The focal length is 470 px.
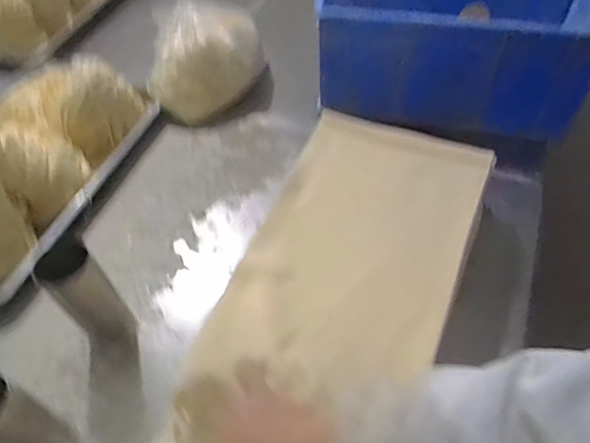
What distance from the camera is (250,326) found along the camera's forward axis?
1.905 ft

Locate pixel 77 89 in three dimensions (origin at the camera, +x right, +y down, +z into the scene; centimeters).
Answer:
(-42.0, -25.0, 90.8)

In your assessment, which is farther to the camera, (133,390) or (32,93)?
(32,93)

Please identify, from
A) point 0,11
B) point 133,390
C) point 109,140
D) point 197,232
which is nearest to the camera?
point 133,390

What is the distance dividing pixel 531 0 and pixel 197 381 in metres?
0.99

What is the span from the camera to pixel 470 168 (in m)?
0.76

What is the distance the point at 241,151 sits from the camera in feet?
3.25

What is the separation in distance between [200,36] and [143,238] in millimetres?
438

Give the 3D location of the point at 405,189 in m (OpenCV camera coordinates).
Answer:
(0.179, -0.050, 0.785)

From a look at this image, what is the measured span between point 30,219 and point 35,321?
206 millimetres

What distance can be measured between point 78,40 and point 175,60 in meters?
0.63

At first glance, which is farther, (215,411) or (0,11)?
(0,11)

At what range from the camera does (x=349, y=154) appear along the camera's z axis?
2.554ft

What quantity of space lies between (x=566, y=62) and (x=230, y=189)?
64.8cm

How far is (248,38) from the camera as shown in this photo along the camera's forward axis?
41.31 inches

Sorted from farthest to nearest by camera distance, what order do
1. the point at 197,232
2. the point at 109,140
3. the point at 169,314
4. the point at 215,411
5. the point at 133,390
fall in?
the point at 109,140 > the point at 197,232 > the point at 169,314 > the point at 133,390 > the point at 215,411

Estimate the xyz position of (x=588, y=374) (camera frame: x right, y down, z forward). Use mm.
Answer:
(177, 93, 285)

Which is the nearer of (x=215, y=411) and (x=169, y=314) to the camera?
(x=215, y=411)

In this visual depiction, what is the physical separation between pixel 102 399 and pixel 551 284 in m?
1.90

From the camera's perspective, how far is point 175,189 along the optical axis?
3.054 ft

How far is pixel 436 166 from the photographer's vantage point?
0.77m

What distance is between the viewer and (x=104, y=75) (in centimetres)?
92.9

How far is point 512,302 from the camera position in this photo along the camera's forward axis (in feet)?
2.39
